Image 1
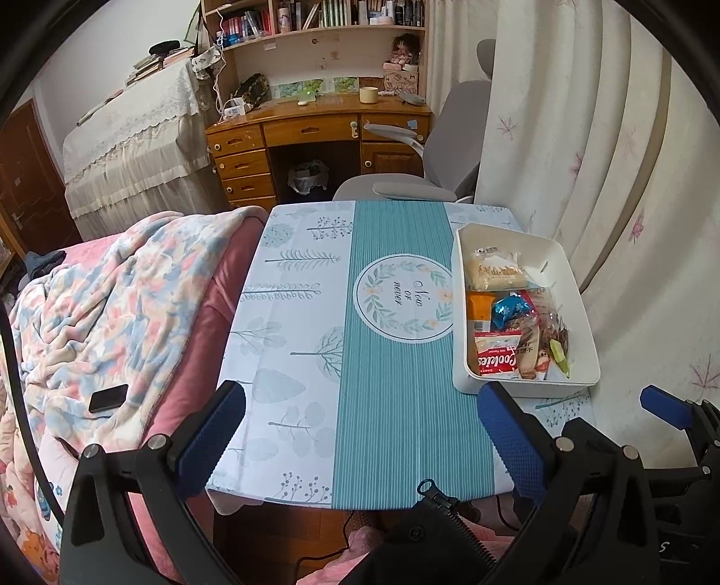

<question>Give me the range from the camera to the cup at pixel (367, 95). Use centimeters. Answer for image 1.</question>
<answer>109.2 cm</answer>
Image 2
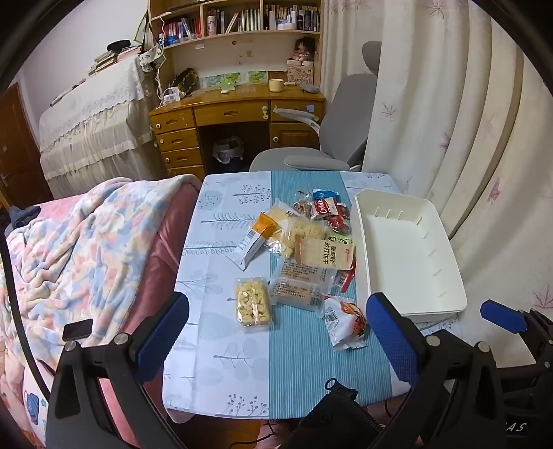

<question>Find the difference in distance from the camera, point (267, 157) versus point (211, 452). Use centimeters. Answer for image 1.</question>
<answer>119.8 cm</answer>
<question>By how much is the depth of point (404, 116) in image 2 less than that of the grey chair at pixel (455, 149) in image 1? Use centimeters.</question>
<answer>29.1 cm</answer>
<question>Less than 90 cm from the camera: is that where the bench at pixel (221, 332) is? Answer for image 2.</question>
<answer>yep</answer>
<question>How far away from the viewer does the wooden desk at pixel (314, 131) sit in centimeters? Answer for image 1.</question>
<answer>116.2 cm</answer>
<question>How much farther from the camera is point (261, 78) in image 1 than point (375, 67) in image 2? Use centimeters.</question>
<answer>56.3 cm</answer>
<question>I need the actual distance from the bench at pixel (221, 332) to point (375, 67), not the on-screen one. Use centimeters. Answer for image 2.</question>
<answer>111.8 cm</answer>
